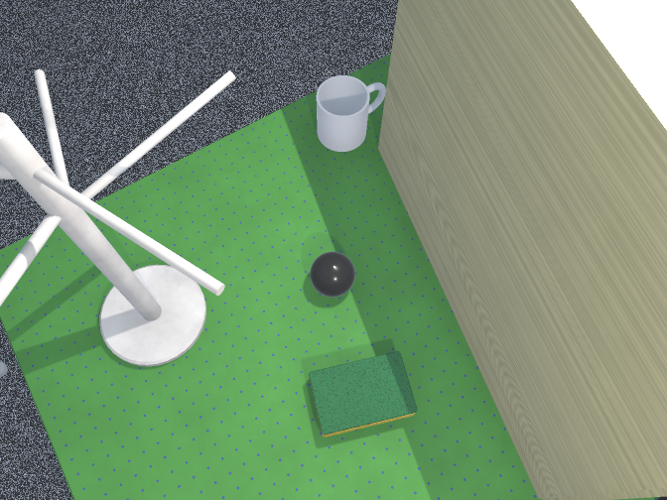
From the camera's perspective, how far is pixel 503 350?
601 mm

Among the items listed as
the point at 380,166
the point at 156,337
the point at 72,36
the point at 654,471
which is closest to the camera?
the point at 654,471

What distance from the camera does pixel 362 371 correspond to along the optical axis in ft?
2.167

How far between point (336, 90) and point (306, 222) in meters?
0.196

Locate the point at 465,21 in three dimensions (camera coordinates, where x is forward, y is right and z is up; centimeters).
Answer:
(46.9, 10.8, 18.8)

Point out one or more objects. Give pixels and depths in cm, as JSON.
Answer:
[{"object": "ball", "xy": [333, 274], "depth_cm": 68.3}, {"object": "mug", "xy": [344, 102], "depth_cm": 83.0}, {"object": "sponge", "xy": [361, 394], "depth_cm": 64.9}]

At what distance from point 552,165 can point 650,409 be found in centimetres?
17.8

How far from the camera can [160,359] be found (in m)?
0.678

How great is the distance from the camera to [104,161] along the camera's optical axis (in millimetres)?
1555

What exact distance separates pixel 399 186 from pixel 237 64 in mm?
1103

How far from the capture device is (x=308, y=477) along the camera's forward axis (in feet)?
2.091

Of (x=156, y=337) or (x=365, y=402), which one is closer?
(x=365, y=402)

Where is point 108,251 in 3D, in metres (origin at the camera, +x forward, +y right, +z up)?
(0.534, -0.212, -0.001)

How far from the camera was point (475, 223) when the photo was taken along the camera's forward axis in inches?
22.49

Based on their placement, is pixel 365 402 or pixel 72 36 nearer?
pixel 365 402

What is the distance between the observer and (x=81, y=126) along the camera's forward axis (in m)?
1.604

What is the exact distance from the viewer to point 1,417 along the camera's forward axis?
126.3 centimetres

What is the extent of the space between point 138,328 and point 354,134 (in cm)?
38.6
